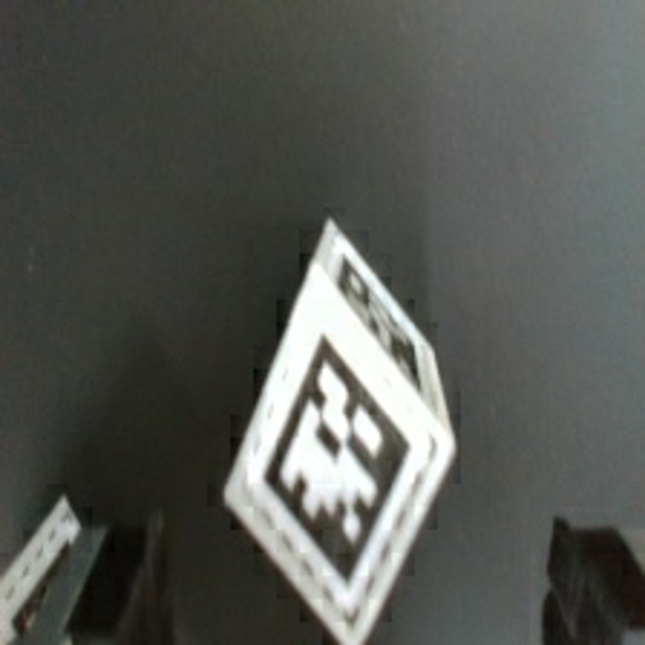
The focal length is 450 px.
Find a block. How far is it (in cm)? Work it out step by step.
Position in the image: (346, 447)
Opposite edges: (259, 402), (444, 474)
Size in pixels = √((444 − 259)² + (474 − 402)²) = 199 px
Actual size ≈ 3.4 cm
Depth = focal length × actual size / size in pixels = 450 × 3.4 / 199 = 7.7 cm
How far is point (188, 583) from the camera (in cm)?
12.4
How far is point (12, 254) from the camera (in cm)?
11.5
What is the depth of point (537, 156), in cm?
10.0
